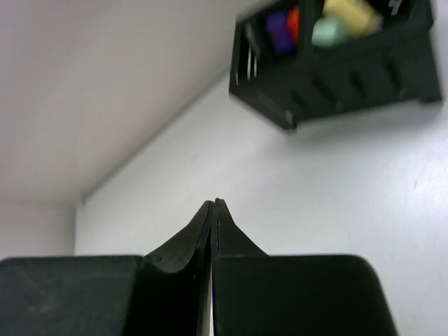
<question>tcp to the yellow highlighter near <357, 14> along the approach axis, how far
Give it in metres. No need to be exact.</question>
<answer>0.18 metres.</answer>
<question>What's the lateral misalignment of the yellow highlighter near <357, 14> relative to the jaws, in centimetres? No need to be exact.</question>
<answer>12 centimetres to the right.</answer>
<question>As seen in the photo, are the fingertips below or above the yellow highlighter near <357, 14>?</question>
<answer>Below.</answer>
